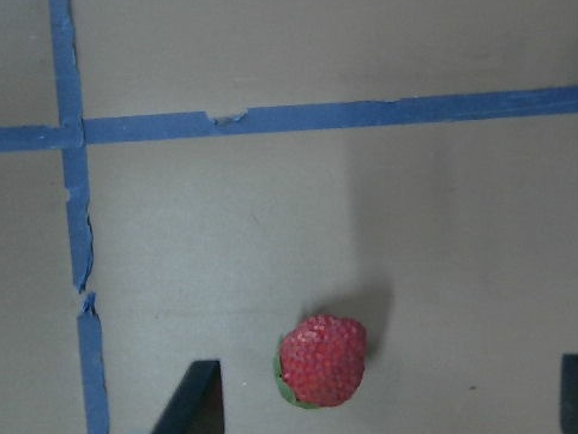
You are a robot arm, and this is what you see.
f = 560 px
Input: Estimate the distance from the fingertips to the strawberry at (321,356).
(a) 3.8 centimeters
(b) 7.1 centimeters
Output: (a) 3.8 centimeters
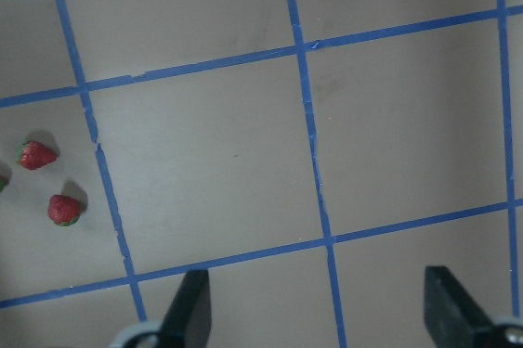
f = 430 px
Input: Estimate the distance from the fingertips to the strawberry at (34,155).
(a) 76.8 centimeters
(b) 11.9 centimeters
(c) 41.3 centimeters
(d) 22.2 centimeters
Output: (c) 41.3 centimeters
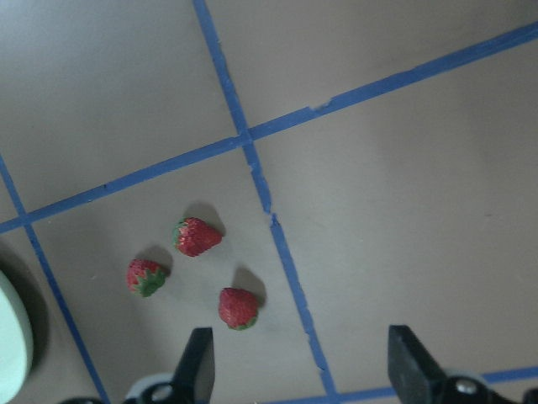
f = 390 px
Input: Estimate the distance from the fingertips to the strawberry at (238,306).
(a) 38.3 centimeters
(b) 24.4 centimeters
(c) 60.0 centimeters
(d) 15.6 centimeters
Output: (d) 15.6 centimeters
